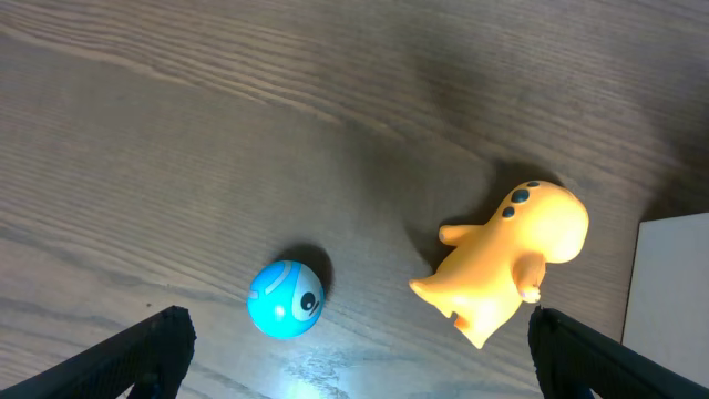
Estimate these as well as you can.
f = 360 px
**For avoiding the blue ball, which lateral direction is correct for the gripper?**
Right.

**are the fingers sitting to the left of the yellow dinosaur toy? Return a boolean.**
True

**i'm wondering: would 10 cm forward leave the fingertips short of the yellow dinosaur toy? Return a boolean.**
True

